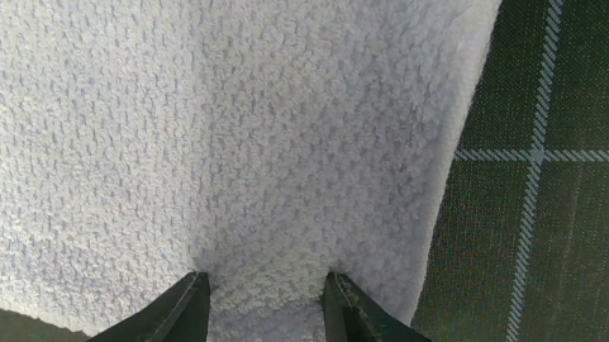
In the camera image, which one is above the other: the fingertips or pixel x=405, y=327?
the fingertips
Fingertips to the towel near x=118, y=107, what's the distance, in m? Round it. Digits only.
0.07
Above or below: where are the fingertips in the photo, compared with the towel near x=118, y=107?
below
